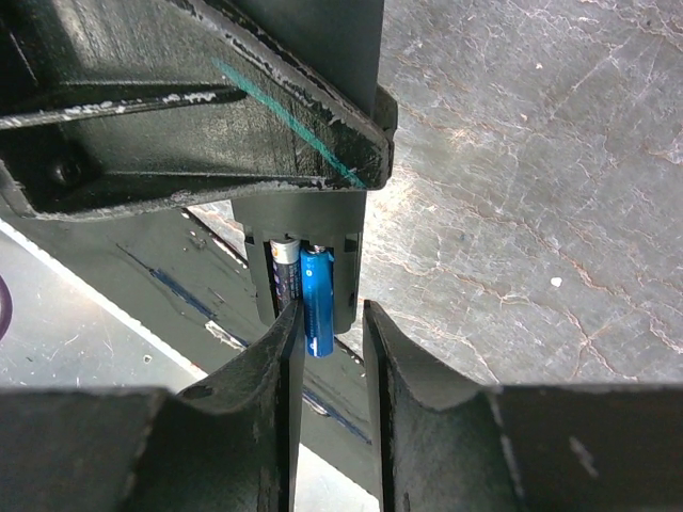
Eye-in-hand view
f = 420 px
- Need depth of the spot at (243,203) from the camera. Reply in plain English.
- The camera sees the spot at (243,203) at a depth of 11.4cm.
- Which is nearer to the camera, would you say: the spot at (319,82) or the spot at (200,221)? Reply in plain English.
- Between the spot at (200,221) and the spot at (319,82), the nearer to the camera turns out to be the spot at (319,82).
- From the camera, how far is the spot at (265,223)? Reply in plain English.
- Along the camera's viewing axis, the spot at (265,223) is 11.5cm out.
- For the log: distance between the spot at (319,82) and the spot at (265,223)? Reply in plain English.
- distance from the spot at (319,82) to the spot at (265,223) is roughly 4.4cm
